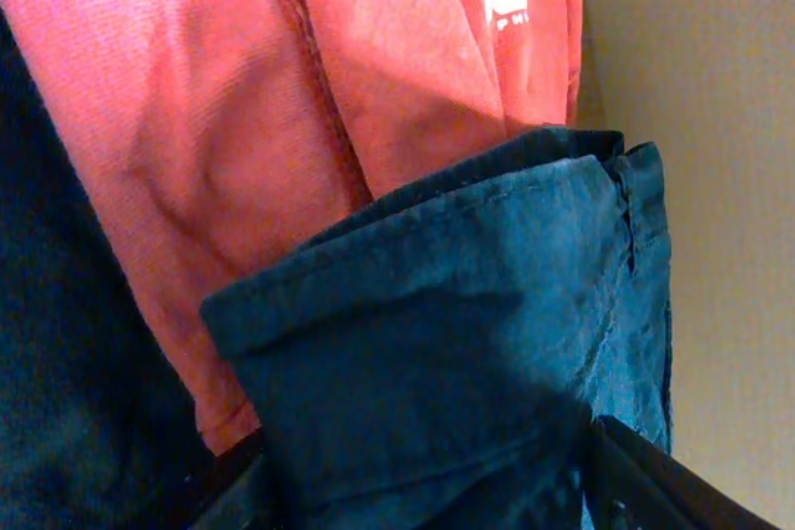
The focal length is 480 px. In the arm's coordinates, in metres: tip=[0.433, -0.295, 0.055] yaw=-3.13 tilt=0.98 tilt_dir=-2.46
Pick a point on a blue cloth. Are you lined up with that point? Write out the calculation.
Blue cloth: at (455, 329)
Going straight down, the gripper lands at: (442, 439)
Error right in the picture ≈ -0.011 m (measured parallel to the ground, though from here the point appears right of the landing spot)
Error up in the picture ≈ 0.022 m
Picture right, in the arm's axes = (cos(yaw), sin(yaw)) = (cos(-3.13), sin(-3.13)) = (-1.000, -0.012)
Picture up, in the arm's axes = (-sin(yaw), cos(yaw)) = (0.012, -1.000)
Move = error right · picture right + error up · picture up = -0.011 · (-1.000, -0.012) + 0.022 · (0.012, -1.000) = (0.011, -0.022) m
Target = tip + move = (0.433, -0.295) + (0.011, -0.022) = (0.444, -0.317) m
Distance to move = √(0.011² + (-0.022)²) = 0.025 m
Lined up (within 0.02 m)? 0.025 ≥ 0.02, so no
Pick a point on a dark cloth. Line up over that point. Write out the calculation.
Dark cloth: at (89, 440)
Going straight down, the gripper lands at: (442, 439)
Error right in the picture ≈ -0.050 m
Error up in the picture ≈ 0.003 m
Picture right, in the arm's axes = (cos(yaw), sin(yaw)) = (cos(-3.13), sin(-3.13)) = (-1.000, -0.012)
Picture up, in the arm's axes = (-sin(yaw), cos(yaw)) = (0.012, -1.000)
Move = error right · picture right + error up · picture up = -0.050 · (-1.000, -0.012) + 0.003 · (0.012, -1.000) = (0.050, -0.002) m
Target = tip + move = (0.433, -0.295) + (0.050, -0.002) = (0.483, -0.297) m
Distance to move = √(0.050² + (-0.002)²) = 0.050 m
Lined up already (within 0.02 m)? 0.050 ≥ 0.02, so no
